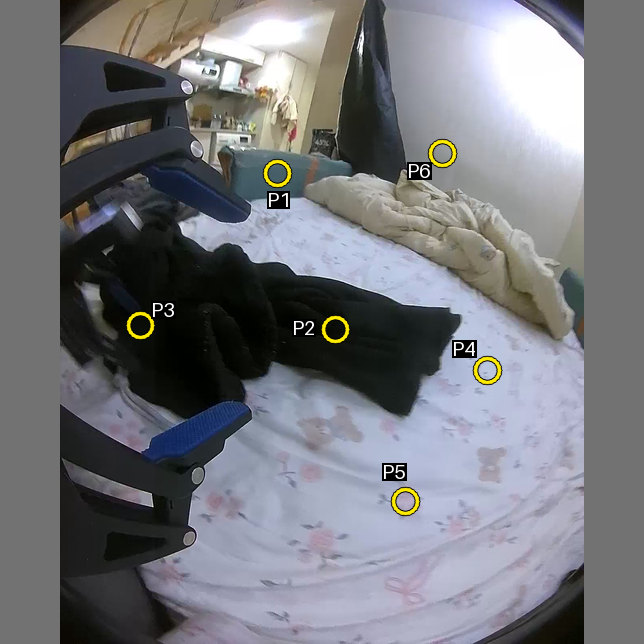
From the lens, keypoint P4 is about 38.0 cm away.
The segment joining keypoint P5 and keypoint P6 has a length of 176.4 cm.
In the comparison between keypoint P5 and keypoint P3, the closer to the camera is keypoint P5.
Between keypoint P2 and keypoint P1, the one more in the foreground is keypoint P2.
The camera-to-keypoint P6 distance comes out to 121.4 cm.
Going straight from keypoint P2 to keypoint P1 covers 77.4 cm.
